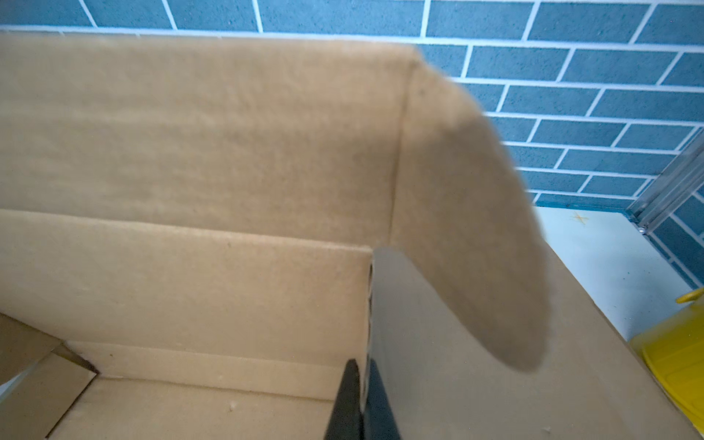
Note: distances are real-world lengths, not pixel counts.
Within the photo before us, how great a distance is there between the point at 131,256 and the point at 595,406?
0.373 m

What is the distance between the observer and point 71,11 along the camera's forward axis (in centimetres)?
35.1

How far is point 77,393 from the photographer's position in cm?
22.8

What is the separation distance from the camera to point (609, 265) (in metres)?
0.353

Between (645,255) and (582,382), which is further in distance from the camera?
(645,255)

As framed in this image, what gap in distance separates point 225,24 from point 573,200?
0.628 m

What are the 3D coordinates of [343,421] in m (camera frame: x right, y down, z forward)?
(-0.004, 0.047, 0.065)

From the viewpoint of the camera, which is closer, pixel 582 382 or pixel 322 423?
pixel 322 423

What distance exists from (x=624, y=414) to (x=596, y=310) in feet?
0.327

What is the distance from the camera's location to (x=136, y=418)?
0.723 ft

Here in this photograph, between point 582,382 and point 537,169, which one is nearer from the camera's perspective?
point 582,382

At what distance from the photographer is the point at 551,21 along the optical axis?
0.985 feet

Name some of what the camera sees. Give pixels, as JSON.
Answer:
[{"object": "cup", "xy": [674, 350]}, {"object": "back panel", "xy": [198, 145]}]

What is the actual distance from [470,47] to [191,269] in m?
0.393

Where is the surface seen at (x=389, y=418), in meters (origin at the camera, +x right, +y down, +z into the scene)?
(0.008, 0.047, 0.066)

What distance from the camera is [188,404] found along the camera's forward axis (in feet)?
0.741

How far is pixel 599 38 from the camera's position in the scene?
306 millimetres

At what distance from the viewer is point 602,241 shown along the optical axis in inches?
15.12
